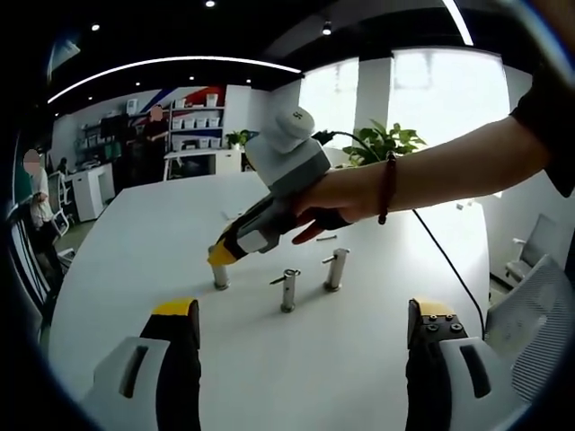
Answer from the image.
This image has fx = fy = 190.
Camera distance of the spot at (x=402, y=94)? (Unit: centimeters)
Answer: approx. 204.3 centimeters
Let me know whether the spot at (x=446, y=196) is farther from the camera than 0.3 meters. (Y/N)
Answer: N
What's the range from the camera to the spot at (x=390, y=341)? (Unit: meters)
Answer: approx. 0.180 meters
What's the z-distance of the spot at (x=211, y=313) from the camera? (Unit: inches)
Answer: approx. 7.9 inches
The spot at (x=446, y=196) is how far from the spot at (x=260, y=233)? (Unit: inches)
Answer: approx. 7.3 inches
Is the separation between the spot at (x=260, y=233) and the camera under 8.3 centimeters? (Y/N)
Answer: N
